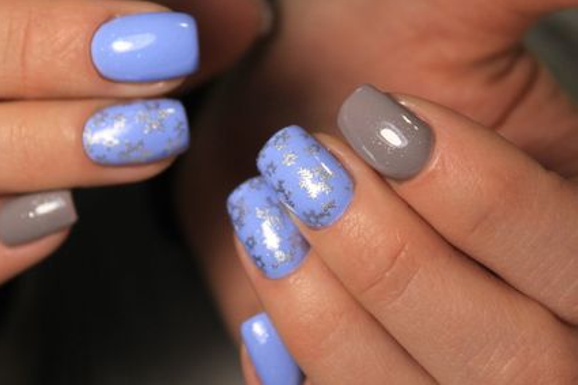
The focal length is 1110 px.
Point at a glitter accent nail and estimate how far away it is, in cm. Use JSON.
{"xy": [136, 132], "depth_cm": 15.3}
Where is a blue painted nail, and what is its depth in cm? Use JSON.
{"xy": [146, 48], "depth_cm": 15.1}
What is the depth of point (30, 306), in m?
0.23
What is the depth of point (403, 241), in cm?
14.5
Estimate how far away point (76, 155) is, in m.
0.15
